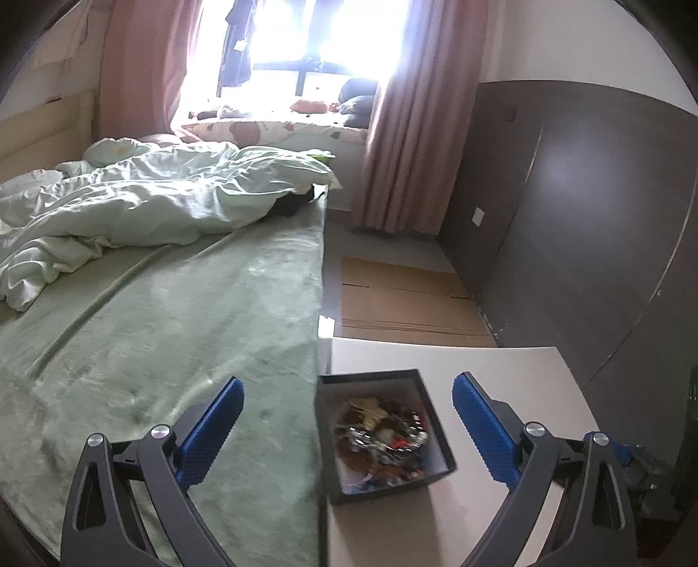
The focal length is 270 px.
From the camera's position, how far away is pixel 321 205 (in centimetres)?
80.6

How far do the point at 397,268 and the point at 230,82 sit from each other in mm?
1871

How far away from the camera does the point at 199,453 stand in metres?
0.068

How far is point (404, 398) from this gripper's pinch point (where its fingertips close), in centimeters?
16.7

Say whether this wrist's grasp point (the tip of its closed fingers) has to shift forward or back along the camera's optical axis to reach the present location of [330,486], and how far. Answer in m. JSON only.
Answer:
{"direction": "forward", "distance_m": 0.057}

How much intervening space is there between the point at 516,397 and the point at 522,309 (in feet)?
2.530

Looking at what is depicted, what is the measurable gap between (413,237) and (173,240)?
1607 millimetres

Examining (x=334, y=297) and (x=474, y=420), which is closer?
(x=474, y=420)

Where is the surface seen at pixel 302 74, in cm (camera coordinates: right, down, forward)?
(-42.1, -203.9, 177.4)

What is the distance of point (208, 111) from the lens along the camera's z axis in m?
1.492

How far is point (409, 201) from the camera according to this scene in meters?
1.551

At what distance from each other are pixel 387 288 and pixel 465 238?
1.935 feet

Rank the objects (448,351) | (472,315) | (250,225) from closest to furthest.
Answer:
1. (448,351)
2. (250,225)
3. (472,315)

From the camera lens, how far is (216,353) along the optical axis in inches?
12.02

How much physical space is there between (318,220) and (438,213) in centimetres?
118.7

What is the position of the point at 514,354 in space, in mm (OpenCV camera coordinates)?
(282, 95, 390)

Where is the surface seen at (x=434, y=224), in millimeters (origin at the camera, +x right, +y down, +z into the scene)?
(573, -495, 1690)

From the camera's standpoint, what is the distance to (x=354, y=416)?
0.254m

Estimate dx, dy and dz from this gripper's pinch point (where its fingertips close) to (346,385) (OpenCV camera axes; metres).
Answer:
(-0.002, 0.051, 0.124)

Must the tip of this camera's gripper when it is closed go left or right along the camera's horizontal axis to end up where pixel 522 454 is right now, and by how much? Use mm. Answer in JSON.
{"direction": "right", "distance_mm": 54}

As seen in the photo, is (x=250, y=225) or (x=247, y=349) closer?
(x=247, y=349)

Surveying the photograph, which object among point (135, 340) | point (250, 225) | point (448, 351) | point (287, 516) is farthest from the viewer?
point (250, 225)

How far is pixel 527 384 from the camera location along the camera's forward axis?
0.340m

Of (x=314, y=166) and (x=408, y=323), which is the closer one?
(x=314, y=166)

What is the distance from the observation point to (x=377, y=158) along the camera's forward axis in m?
1.383

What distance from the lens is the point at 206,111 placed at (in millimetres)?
1489

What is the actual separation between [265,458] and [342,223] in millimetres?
1687
